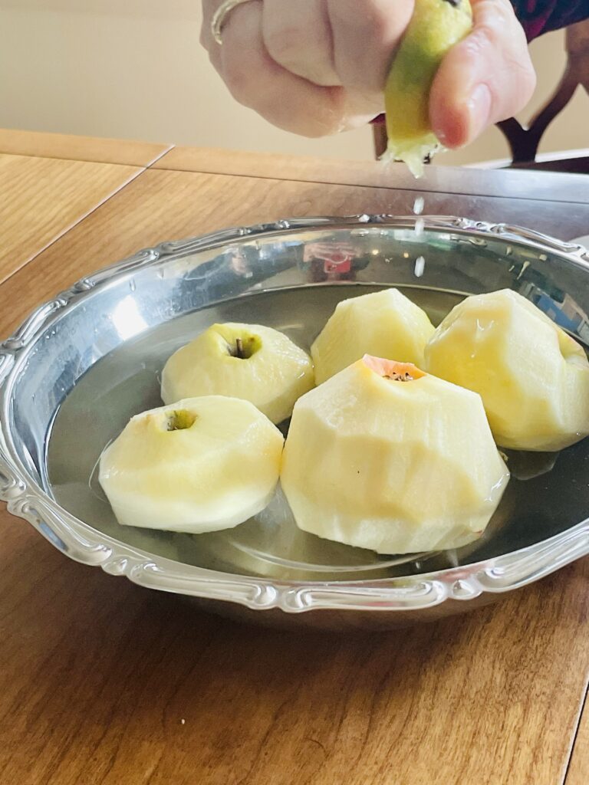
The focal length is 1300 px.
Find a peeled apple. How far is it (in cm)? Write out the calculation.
Location: (392, 461)
Opposite edges: (287, 440), (506, 483)
Apparent size = sqrt((506 - 287)**2 + (483 - 440)**2) = 223 px
Actual size ~ 7.8 cm
Depth = focal length * actual size / apparent size = 1300 * 7.8 / 223 = 45.5 cm
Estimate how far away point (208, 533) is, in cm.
47.3
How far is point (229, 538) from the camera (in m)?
0.472
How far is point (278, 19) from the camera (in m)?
0.564
